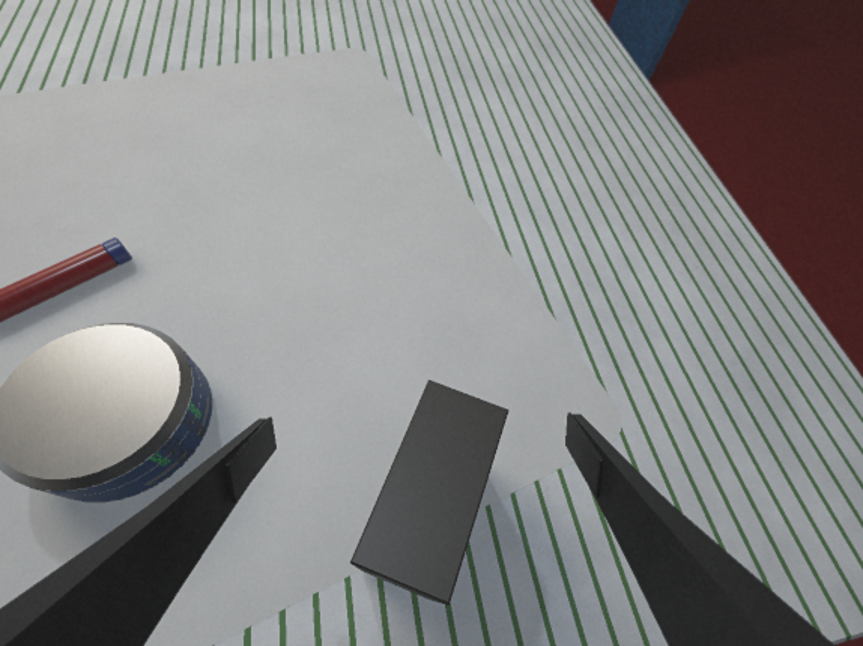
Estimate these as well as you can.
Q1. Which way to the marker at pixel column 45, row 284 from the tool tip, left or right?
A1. left

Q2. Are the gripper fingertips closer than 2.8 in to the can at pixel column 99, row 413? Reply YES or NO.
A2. NO

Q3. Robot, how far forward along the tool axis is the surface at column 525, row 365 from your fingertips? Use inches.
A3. 4.4 in

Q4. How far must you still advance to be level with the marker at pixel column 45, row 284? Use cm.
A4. 10.4 cm

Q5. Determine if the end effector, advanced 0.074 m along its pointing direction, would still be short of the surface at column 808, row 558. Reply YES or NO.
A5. NO

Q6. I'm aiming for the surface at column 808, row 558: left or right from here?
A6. right

